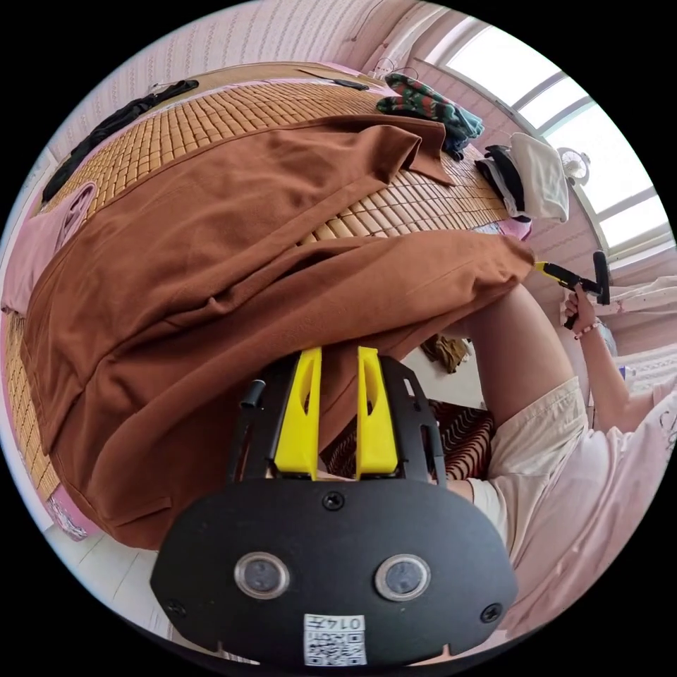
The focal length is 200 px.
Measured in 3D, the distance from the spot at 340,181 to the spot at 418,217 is 5.6 inches.
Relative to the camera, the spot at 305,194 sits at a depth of 8.0 inches.
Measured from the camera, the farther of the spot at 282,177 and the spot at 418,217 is the spot at 418,217.
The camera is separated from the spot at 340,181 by 9.1 inches.
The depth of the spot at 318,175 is 8.5 inches.
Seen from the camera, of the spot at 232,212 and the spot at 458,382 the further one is the spot at 458,382.
